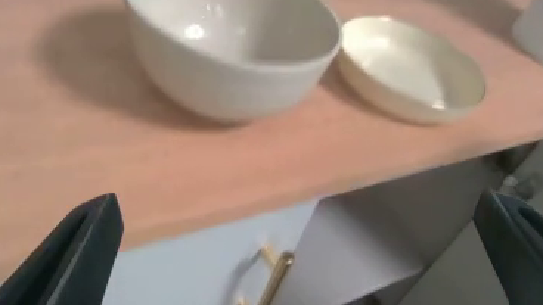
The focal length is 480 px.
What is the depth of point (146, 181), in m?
0.278
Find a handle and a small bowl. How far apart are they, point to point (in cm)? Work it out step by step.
Handle: at (282, 264), depth ≈ 38.7 cm
Small bowl: at (235, 31), depth ≈ 37.1 cm
Offset in the image plane ≈ 18.6 cm
Depth offset = 38.7 - 37.1 = 1.6 cm
Total distance = sqrt(offset in the image plane^2 + depth offset^2) = sqrt(18.6^2 + 1.6^2) = 18.7 cm
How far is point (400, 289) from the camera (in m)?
0.864
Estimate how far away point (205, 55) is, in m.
0.254
